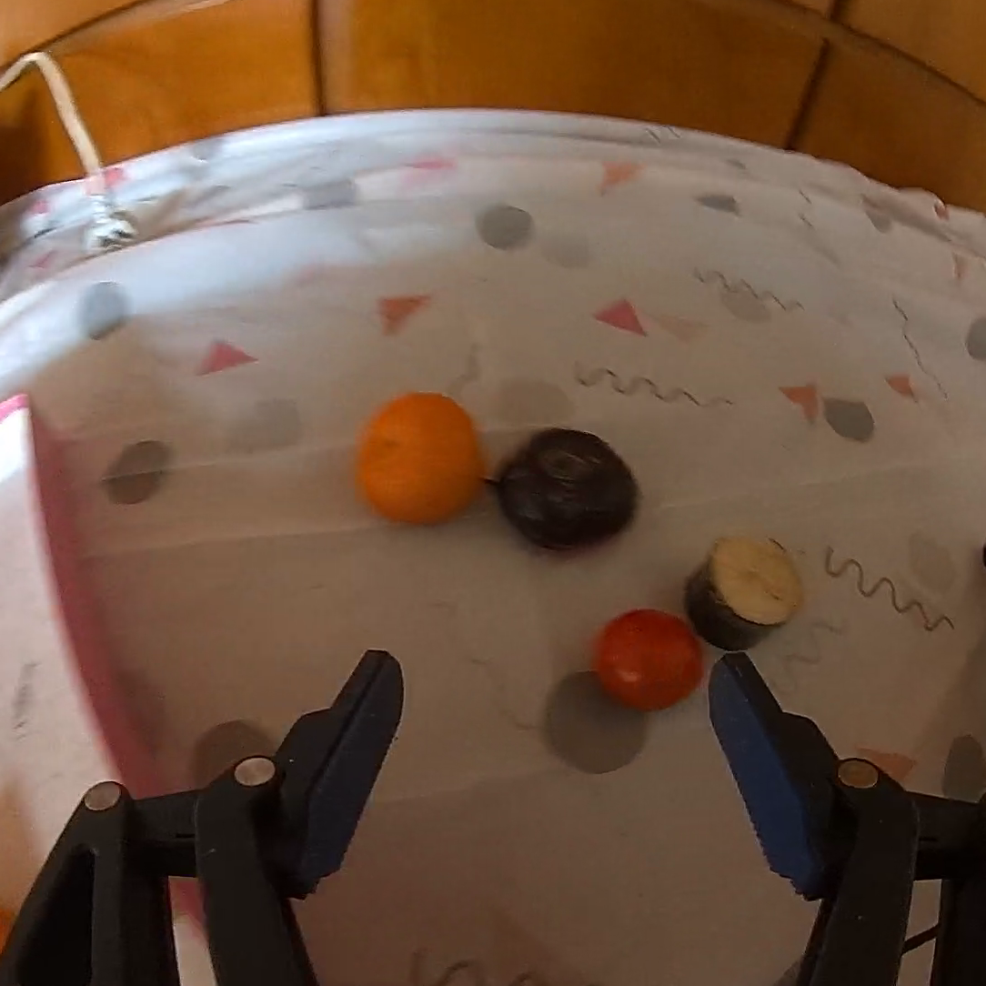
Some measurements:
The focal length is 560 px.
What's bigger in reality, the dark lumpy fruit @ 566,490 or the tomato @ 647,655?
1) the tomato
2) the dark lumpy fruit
2
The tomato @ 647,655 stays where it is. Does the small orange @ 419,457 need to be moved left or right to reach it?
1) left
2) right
2
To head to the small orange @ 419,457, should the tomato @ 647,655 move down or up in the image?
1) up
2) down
1
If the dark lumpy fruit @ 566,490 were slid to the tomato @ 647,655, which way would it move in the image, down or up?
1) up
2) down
2
